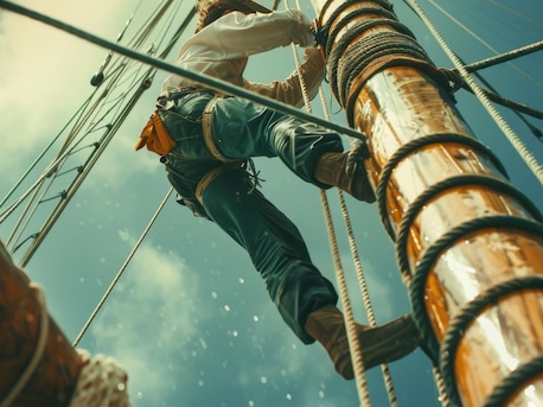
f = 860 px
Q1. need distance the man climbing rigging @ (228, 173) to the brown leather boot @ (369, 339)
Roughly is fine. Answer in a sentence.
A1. The real-world distance between the man climbing rigging @ (228, 173) and the brown leather boot @ (369, 339) is approximately 106 centimetres.

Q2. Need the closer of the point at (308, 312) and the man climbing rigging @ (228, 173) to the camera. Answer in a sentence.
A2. Of the two, the point at (308, 312) and the man climbing rigging @ (228, 173), the one nearest the camera is the point at (308, 312).

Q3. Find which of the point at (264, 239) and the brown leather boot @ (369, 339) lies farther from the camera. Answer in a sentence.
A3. Between the brown leather boot @ (369, 339) and the point at (264, 239), the one that lies farther from the camera is the point at (264, 239).

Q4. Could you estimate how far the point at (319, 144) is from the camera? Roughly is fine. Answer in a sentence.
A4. The distance between the lens and the point at (319, 144) is 233 centimetres.

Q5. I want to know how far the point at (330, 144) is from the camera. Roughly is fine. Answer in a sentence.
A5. Relative to the camera, the point at (330, 144) sits at a depth of 233 centimetres.

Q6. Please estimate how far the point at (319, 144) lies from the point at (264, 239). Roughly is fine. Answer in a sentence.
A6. The distance from the point at (319, 144) to the point at (264, 239) is 52 centimetres.

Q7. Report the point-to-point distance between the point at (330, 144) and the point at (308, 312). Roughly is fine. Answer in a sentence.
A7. The Euclidean distance from the point at (330, 144) to the point at (308, 312) measures 46 centimetres.

